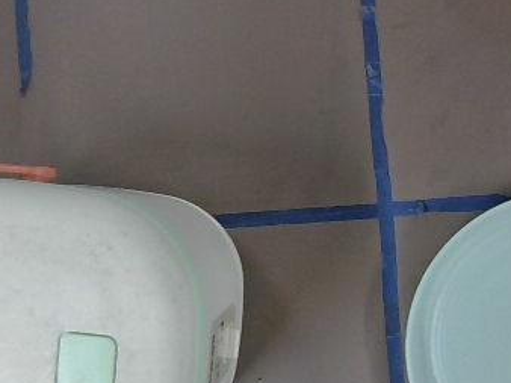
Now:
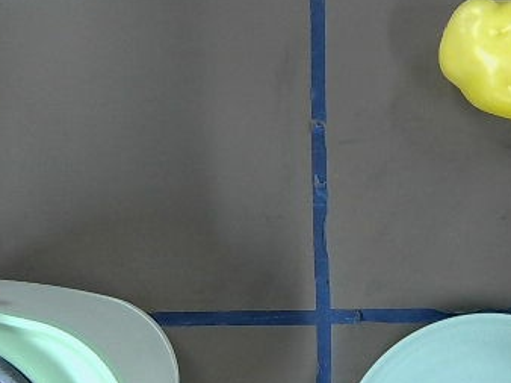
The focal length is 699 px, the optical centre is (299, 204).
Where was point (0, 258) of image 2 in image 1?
[59, 171]
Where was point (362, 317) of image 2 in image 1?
[425, 207]
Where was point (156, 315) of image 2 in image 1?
[218, 217]
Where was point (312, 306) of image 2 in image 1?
[373, 199]
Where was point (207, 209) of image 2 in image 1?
[260, 107]
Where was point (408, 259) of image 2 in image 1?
[472, 144]
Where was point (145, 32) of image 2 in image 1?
out of view
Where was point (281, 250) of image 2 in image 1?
[338, 144]
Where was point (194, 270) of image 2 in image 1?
[250, 170]
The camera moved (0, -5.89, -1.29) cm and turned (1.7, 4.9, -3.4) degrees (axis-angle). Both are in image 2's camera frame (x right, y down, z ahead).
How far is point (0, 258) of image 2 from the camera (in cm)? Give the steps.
Match in image 1: (59, 171)
Lens distortion: small
Without the rotation = (59, 171) rotated by (-1.7, -4.9, 3.4) degrees = (-8, 175)
Parallax in y = 175 − 258 = -83 px
Pixels from centre = 175 − 204 = -29 px
Depth = (focal length × move down − pixels from centre × move ahead) / parallax = (699 × (-5.89) − (-29) × (-1.29)) / (-83) = (-4117.11 − 37.41) / (-83) = -4154.52 / (-83) = 50.1 cm
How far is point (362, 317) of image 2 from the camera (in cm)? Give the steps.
Match in image 1: (425, 207)
Lens distortion: small
Without the rotation = (425, 207) rotated by (-1.7, -4.9, 3.4) degrees = (363, 233)
Parallax in y = 233 − 317 = -84 px
Pixels from centre = 233 − 204 = 29 px
Depth = (focal length × move down − pixels from centre × move ahead) / parallax = (699 × (-5.89) − 29 × (-1.29)) / (-84) = (-4117.11 − (-37.41)) / (-84) = -4079.7 / (-84) = 48.6 cm
